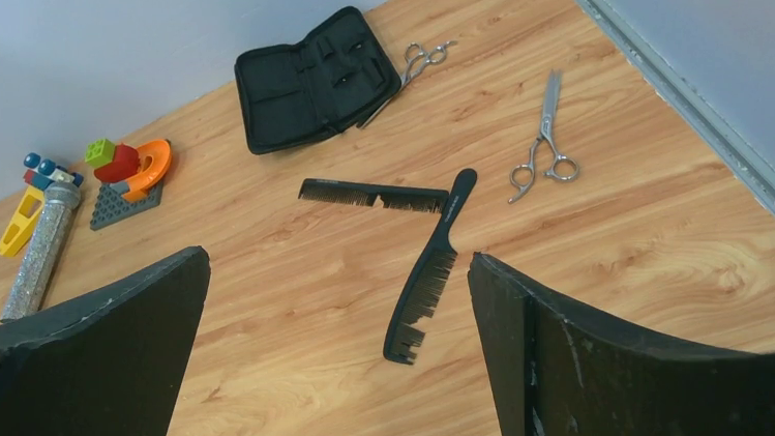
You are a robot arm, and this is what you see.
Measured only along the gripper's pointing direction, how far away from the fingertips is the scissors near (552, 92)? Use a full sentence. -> The approach depth from the fingertips to the scissors near (552, 92) is about 30.5 centimetres.
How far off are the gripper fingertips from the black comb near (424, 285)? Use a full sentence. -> The distance separating the black comb near (424, 285) from the fingertips is 27.8 centimetres.
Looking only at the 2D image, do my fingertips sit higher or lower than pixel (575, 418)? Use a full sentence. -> The fingertips are higher in the 2D image.
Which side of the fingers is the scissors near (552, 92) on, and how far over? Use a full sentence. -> The side offset from the fingertips to the scissors near (552, 92) works out to 21.2 centimetres right.
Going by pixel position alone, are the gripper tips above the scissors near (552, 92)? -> No.
